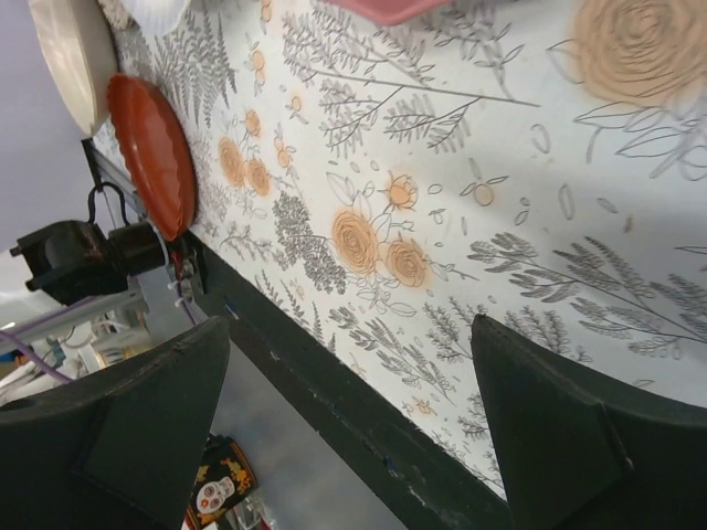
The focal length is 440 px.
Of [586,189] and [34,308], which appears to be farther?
[34,308]

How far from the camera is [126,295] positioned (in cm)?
85.6

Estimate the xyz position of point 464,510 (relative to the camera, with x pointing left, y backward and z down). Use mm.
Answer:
(-72, -278, 156)

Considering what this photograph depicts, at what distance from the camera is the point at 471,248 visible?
0.647ft

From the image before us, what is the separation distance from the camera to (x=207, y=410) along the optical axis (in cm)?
12.6

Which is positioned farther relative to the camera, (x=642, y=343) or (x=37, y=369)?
(x=37, y=369)

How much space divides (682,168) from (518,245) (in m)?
0.062

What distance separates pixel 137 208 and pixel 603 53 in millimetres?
622

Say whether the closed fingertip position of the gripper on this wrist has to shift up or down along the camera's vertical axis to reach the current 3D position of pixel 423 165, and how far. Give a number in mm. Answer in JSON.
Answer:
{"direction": "up", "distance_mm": 67}

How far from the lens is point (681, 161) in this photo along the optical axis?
12.6 cm

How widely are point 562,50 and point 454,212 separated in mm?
77

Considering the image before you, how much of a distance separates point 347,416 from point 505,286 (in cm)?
21.5

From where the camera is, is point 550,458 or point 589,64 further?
point 589,64

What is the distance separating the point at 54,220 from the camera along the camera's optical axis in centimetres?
74.5

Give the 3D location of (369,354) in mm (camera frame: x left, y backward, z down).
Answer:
(-11, -295, 58)

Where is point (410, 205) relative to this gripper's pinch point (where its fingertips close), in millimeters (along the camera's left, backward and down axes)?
(-29, -66, -51)

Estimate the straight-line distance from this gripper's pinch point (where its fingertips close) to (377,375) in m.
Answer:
0.158

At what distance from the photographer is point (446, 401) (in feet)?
0.824

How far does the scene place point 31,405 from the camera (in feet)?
0.242

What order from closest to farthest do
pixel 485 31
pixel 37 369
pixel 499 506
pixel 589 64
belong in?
pixel 589 64 < pixel 485 31 < pixel 499 506 < pixel 37 369

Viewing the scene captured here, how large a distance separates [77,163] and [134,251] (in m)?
0.338

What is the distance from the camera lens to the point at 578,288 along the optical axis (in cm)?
16.5

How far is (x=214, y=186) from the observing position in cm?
38.8

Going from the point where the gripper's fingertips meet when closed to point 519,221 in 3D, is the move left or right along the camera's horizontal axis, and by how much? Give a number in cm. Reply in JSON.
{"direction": "right", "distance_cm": 6.8}

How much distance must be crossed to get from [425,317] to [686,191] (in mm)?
134

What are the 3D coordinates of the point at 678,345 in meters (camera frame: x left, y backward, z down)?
(-0.110, -0.145, 0.025)

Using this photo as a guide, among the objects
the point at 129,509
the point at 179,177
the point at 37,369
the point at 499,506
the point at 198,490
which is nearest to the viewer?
the point at 129,509
